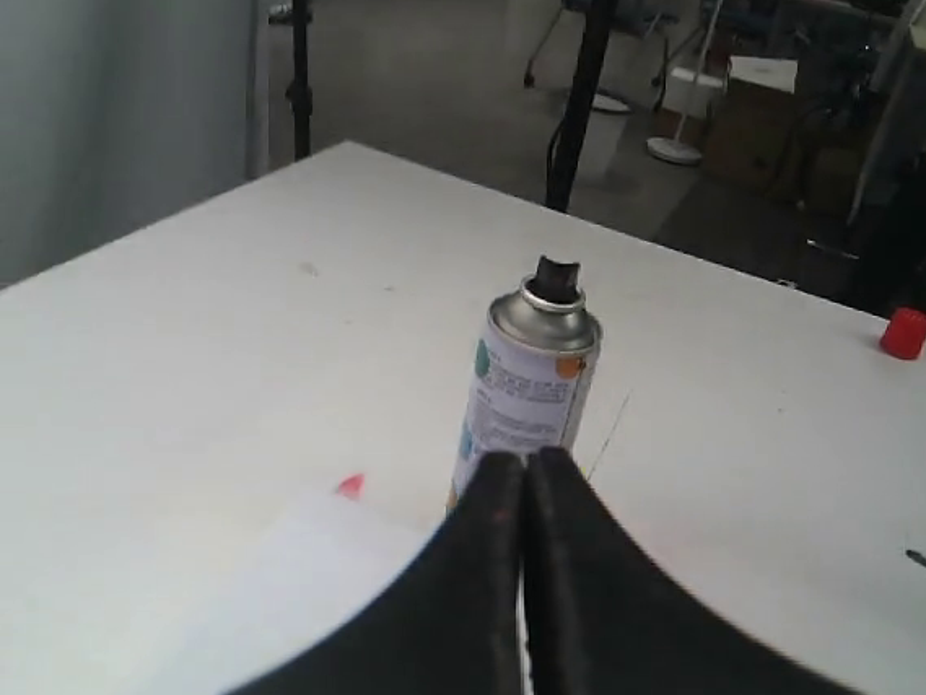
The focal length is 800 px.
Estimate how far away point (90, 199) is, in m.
1.003
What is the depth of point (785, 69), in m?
3.585
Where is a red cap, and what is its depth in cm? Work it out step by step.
Location: (907, 332)
Endpoints: (895, 357), (917, 310)
Size in the image = √((917 − 895)² + (357 − 310)²) = 52 px
Real size ≈ 4.6 cm
Depth = focal length × real size ÷ size in the image = 800 × 4.6 ÷ 52 = 70.8 cm
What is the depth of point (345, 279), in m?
0.682
